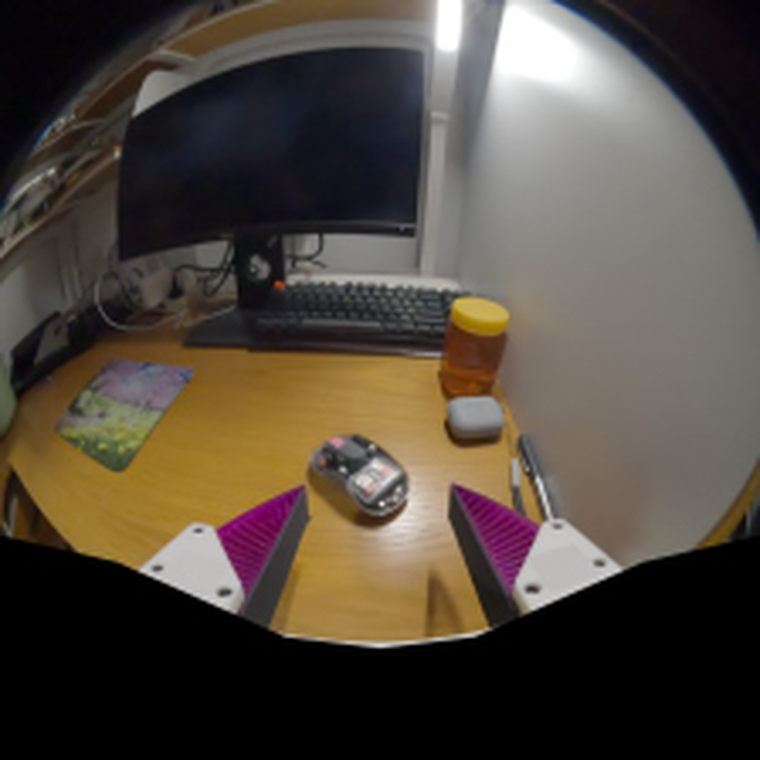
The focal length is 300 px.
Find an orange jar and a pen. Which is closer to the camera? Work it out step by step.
Orange jar: at (476, 334), depth ≈ 33.2 cm
Pen: at (527, 446), depth ≈ 29.9 cm
Comparison: 29.9 < 33.2
Answer: pen
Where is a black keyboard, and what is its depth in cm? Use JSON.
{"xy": [357, 317], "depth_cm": 44.5}
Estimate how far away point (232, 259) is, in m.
0.50
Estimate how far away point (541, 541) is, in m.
0.09
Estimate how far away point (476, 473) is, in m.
0.29
